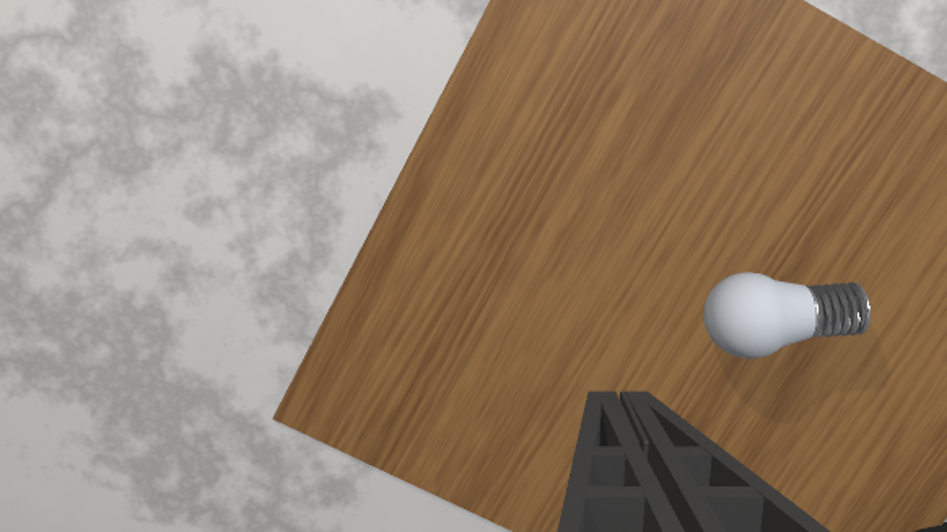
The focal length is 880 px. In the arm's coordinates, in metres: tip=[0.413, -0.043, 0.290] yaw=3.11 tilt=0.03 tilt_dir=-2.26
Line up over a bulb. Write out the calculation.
Bulb: at (780, 313)
Spot straight below the gripper: (496, 168)
Gap right in the picture ≈ 0.130 m
Gap up in the picture ≈ -0.060 m
Picture right, in the arm's axes = (cos(yaw), sin(yaw)) = (cos(3.11), sin(3.11)) = (-1.000, 0.032)
Picture up, in the arm's axes = (-sin(yaw), cos(yaw)) = (-0.032, -1.000)
Move = gap right * picture right + gap up * picture up = 0.130 * (-1.000, 0.032) + (-0.060) * (-0.032, -1.000) = (-0.128, 0.064) m
Goal = tip + move = (0.413, -0.043) + (-0.128, 0.064) = (0.285, 0.021) m
Distance to move = sqrt((-0.128)^2 + 0.064^2) = 0.143 m
Lined up before moving (within 0.02 m)? 0.143 >= 0.02, so no
